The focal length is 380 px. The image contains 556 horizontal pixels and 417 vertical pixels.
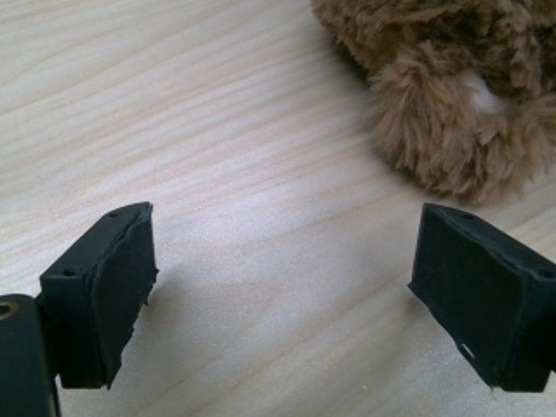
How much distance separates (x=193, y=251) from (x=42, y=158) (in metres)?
0.066

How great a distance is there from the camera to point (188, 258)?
0.363 ft

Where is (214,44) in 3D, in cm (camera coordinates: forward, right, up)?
(16.3, -2.8, 7.2)

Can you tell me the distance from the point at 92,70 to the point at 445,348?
0.525 feet

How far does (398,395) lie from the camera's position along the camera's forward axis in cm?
9.6

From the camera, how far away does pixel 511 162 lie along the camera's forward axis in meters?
0.118

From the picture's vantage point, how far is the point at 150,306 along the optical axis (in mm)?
102

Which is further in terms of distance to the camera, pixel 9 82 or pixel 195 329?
pixel 9 82

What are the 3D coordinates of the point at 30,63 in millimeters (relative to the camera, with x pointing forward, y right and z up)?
(150, -104, 61)

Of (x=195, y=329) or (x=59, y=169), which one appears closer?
(x=195, y=329)

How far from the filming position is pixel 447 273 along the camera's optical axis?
81mm

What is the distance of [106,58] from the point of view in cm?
15.4

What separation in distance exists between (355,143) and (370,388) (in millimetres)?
80

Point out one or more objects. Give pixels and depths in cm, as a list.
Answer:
- bear (476, 131): 11.6 cm

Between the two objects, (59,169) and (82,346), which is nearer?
(82,346)

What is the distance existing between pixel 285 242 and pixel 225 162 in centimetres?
3.6

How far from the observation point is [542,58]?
0.379 ft

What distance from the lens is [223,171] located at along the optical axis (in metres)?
0.128
